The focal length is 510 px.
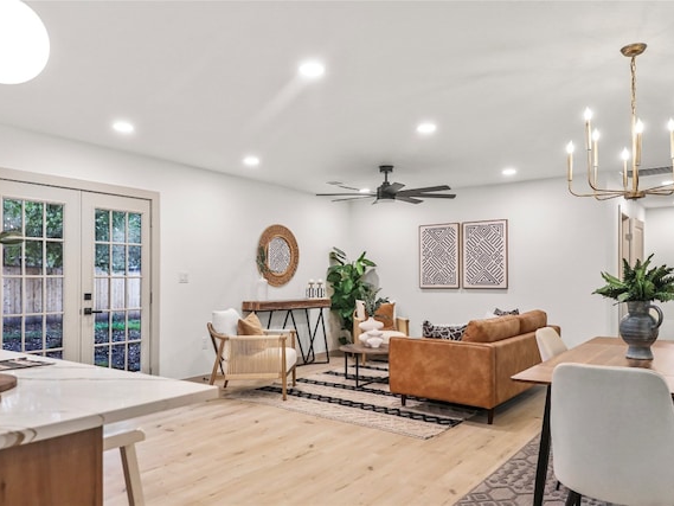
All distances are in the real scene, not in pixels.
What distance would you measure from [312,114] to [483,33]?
62.7 inches

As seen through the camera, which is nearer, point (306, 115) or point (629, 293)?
point (629, 293)

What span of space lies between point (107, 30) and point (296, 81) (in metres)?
1.11

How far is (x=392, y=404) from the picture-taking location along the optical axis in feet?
15.1

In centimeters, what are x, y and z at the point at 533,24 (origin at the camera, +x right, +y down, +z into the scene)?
(94, -110, 244)

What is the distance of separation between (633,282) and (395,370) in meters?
2.22

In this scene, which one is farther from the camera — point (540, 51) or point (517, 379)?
point (540, 51)

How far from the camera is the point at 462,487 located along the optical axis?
9.31ft

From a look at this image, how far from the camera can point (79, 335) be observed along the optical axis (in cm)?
454

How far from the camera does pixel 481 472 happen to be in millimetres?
3054

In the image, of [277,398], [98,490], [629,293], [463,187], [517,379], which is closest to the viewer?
[98,490]

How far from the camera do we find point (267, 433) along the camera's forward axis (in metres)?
3.81

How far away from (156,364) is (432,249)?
393 cm

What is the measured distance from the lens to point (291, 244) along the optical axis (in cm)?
694

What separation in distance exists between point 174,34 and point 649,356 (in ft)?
9.92

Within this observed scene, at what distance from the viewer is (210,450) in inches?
135

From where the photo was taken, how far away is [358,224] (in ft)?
26.1

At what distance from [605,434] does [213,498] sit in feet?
6.39

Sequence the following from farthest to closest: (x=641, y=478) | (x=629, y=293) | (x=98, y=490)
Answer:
(x=629, y=293), (x=641, y=478), (x=98, y=490)

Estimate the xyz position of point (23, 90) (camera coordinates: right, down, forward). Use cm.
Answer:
(-205, -106, 331)

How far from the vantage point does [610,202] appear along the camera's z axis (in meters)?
6.00

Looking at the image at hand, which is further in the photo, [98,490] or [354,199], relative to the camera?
[354,199]

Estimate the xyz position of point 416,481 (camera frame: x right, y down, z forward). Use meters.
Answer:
(0.46, 1.31, 2.93)
